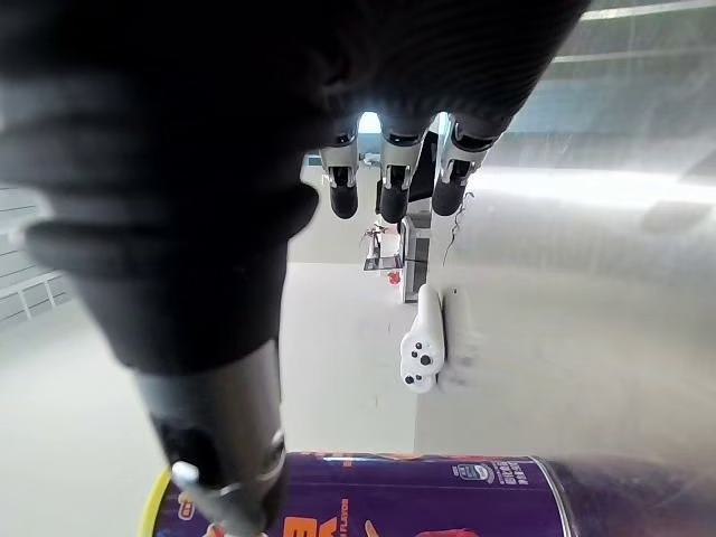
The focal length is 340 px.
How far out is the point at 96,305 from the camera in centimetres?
5.3

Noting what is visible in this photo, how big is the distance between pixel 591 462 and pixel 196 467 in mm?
200

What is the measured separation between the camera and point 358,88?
0.064 metres

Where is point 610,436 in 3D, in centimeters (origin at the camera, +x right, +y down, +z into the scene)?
(13.7, 8.2, 17.6)

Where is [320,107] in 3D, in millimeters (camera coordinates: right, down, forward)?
(-4, -26, 51)

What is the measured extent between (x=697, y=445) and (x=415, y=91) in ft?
0.637

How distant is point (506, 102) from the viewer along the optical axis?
0.074m

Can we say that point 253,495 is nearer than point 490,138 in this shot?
Yes

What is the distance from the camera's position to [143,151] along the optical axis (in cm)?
4.2

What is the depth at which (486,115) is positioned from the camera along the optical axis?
80 millimetres

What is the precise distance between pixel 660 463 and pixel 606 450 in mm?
24

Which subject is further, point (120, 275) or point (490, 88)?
point (490, 88)

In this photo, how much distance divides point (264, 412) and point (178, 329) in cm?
2.6

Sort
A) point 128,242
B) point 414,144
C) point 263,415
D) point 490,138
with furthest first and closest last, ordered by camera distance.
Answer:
1. point 414,144
2. point 490,138
3. point 263,415
4. point 128,242

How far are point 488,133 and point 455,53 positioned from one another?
54 millimetres

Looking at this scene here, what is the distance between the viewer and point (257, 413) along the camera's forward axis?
0.068 metres

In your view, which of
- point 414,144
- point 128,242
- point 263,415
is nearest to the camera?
point 128,242

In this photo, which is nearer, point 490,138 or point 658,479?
point 490,138

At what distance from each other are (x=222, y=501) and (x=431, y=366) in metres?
0.432

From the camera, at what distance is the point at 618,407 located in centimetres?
17.8

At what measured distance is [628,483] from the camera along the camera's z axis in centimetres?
15.9

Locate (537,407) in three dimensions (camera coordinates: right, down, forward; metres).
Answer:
(0.120, 0.080, 0.215)

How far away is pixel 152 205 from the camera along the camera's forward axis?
4.5cm
